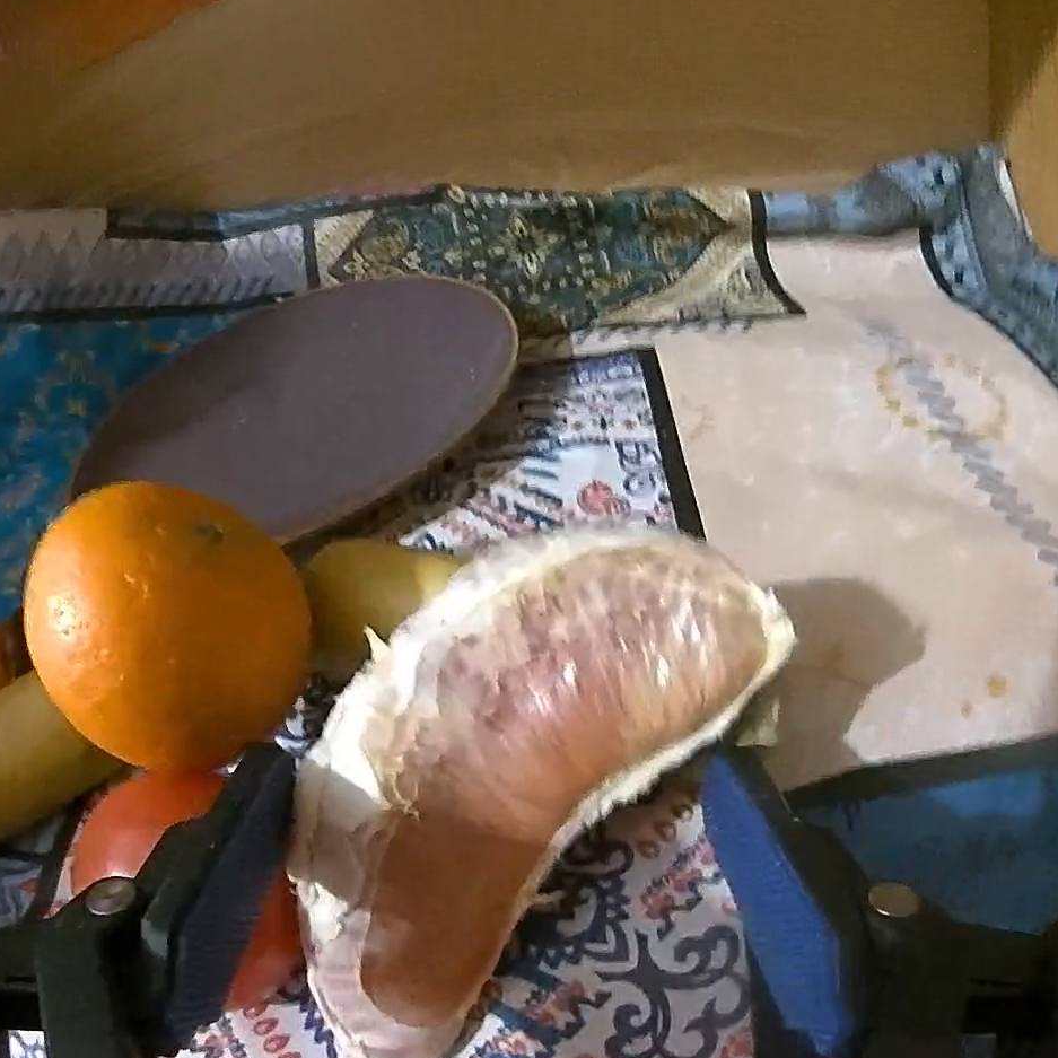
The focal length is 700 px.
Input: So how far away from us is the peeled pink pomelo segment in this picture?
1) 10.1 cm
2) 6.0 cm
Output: 1)
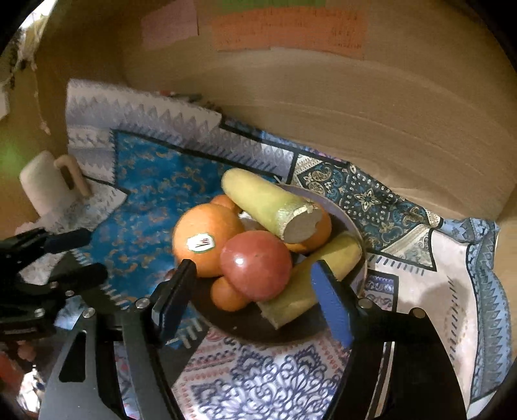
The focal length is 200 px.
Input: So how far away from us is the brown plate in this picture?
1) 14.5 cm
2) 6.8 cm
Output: 1)
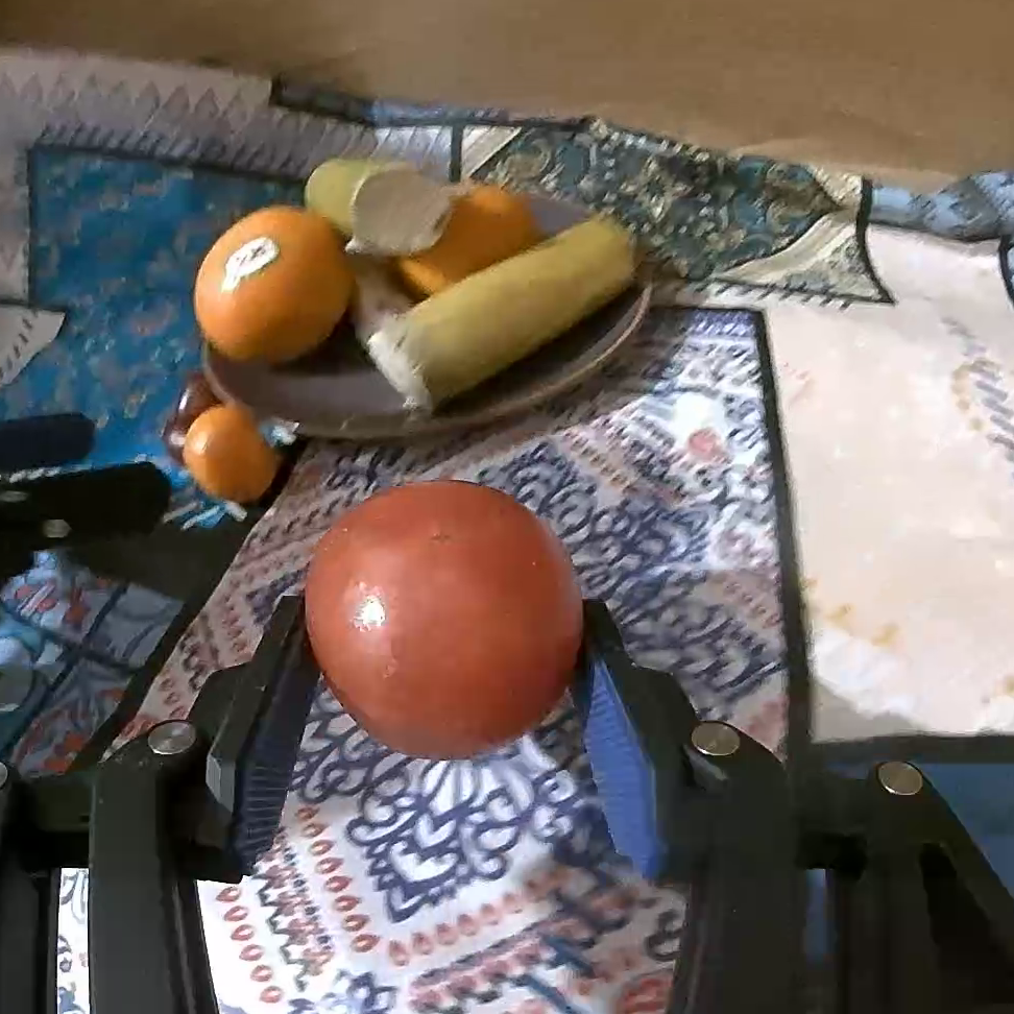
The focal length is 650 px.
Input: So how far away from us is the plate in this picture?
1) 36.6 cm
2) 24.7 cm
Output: 2)
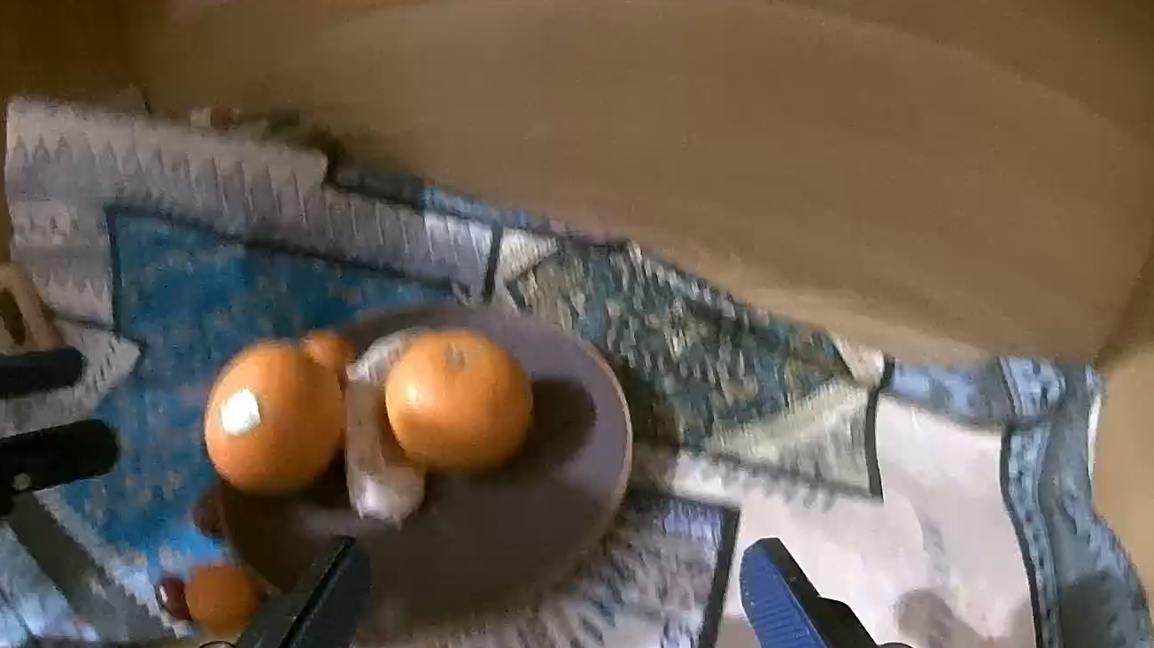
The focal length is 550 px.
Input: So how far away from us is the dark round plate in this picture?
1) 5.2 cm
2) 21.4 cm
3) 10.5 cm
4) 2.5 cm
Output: 2)
